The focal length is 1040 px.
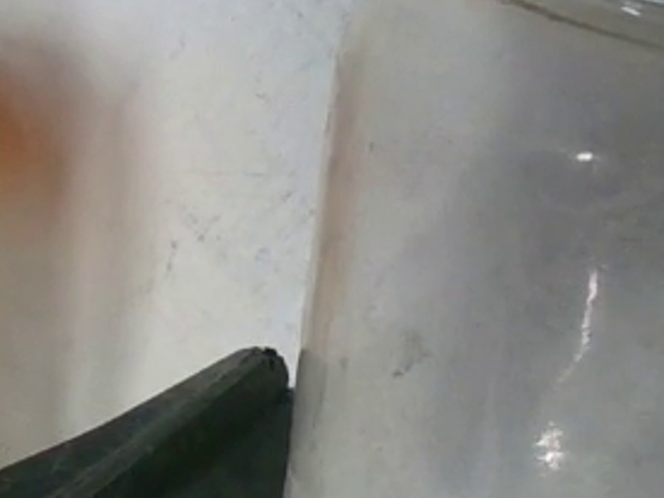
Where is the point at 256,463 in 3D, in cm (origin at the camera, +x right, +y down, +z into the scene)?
(-0.9, 2.6, 13.5)

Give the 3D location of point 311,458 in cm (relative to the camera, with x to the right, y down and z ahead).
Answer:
(-0.2, 2.6, 13.5)

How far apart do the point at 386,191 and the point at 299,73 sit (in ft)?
0.255

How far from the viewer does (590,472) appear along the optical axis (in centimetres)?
11.1

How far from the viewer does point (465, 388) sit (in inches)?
4.47

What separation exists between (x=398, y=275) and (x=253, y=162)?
88 mm

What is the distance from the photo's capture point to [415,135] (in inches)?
4.31

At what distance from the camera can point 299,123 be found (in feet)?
0.627

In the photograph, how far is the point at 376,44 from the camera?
114 millimetres

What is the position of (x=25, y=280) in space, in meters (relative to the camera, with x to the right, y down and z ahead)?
(-0.062, 0.007, 0.240)

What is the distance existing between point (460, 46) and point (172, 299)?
0.129m

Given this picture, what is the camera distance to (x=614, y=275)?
0.334 feet

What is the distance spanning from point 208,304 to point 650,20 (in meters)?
0.137

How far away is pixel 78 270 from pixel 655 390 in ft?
0.497

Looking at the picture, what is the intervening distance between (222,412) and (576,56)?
0.191ft

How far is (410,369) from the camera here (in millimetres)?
117

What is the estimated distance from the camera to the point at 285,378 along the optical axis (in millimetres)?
144

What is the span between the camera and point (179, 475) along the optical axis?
113mm
